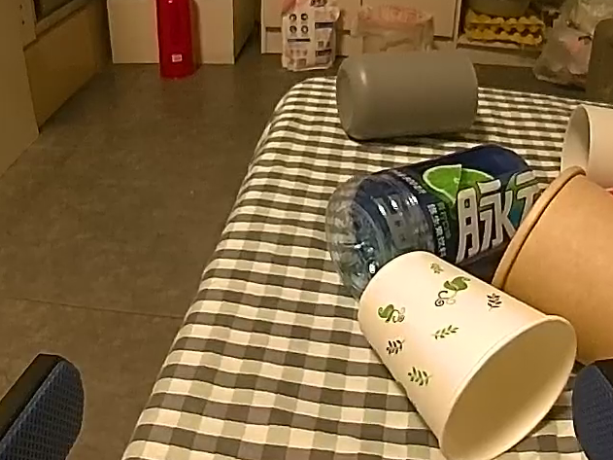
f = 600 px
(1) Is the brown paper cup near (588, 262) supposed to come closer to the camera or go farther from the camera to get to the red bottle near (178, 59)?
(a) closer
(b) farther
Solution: (b) farther
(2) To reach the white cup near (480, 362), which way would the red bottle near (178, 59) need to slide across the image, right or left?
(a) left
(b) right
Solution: (b) right
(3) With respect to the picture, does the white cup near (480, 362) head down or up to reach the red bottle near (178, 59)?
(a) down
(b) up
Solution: (b) up
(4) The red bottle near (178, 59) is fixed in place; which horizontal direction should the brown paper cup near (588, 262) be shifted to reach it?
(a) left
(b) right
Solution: (a) left
